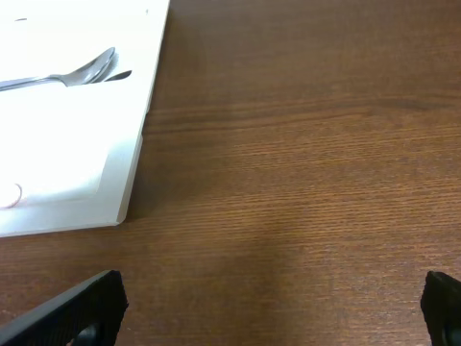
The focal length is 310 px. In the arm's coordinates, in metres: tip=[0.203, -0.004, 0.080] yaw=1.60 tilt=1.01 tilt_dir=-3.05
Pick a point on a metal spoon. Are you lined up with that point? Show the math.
Metal spoon: at (77, 78)
Going straight down, the gripper lands at: (284, 325)
Offset right in the picture ~ -0.198 m
Offset up in the picture ~ 0.215 m
Picture right, in the arm's axes = (cos(yaw), sin(yaw)) = (cos(1.60), sin(1.60)) = (-0.029, 1.000)
Picture up, in the arm's axes = (-sin(yaw), cos(yaw)) = (-1.000, -0.029)
Move = offset right * picture right + offset up * picture up = -0.198 * (-0.029, 1.000) + 0.215 * (-1.000, -0.029) = (-0.209, -0.204) m
Goal = tip + move = (0.203, -0.004) + (-0.209, -0.204) = (-0.006, -0.208) m
Length of the move = sqrt((-0.209)**2 + (-0.204)**2) = 0.292 m
Lined up (within 0.02 m)? 0.292 >= 0.02, so no
